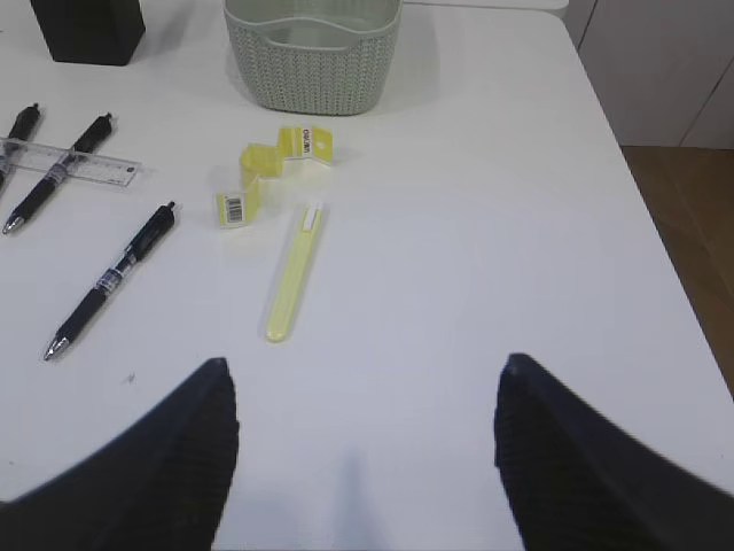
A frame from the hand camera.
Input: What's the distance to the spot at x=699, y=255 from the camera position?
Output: About 1518 mm.
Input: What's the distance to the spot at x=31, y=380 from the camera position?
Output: About 353 mm.
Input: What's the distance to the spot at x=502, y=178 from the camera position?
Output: About 495 mm.
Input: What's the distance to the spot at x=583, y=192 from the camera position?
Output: About 488 mm.
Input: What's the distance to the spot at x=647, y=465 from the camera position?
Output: About 77 mm.
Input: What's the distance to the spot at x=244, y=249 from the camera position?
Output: About 428 mm.
